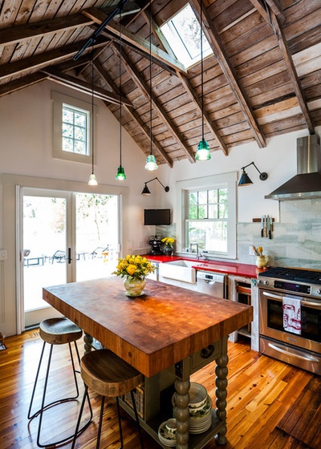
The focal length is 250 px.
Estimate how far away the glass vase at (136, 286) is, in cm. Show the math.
Edges: (123, 283), (145, 283)
Actual span ≈ 18.4 cm
Span in the image = 145 − 123 = 22 px
Distance = focal length × actual span / span in the image = 250 × 18.4 / 22 = 209.1 cm
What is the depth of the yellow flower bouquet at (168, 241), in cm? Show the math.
Edges: (161, 241), (175, 241)
Actual span ≈ 27.7 cm
Span in the image = 175 − 161 = 14 px
Distance = focal length × actual span / span in the image = 250 × 27.7 / 14 = 494.6 cm
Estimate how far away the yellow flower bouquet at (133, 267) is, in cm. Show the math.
Edges: (116, 266), (155, 268)
Actual span ≈ 32.5 cm
Span in the image = √((155 − 116)² + (268 − 266)²) = 39 px
Distance = focal length × actual span / span in the image = 250 × 32.5 / 39 = 208.3 cm
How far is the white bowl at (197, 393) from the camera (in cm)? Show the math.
Edges: (194, 382), (194, 408)
Actual span ≈ 19.1 cm
Span in the image = 408 − 382 = 26 px
Distance = focal length × actual span / span in the image = 250 × 19.1 / 26 = 183.7 cm
